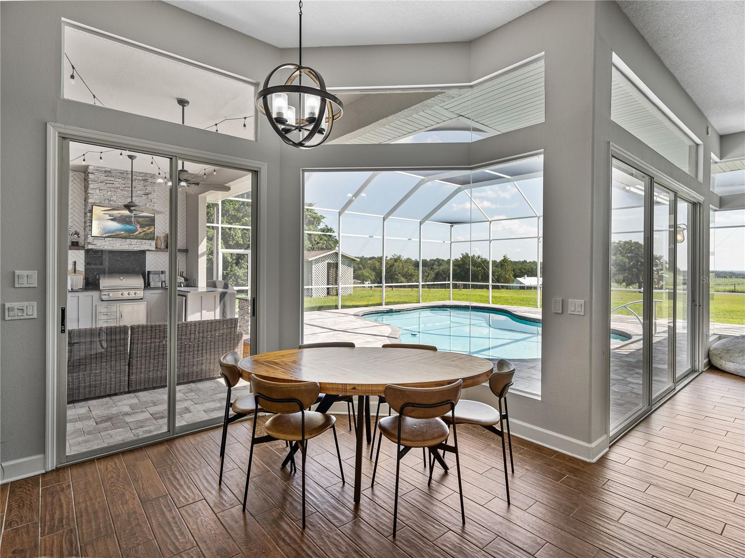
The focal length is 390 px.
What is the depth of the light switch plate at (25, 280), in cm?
259.2
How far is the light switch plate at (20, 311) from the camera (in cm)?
258.4
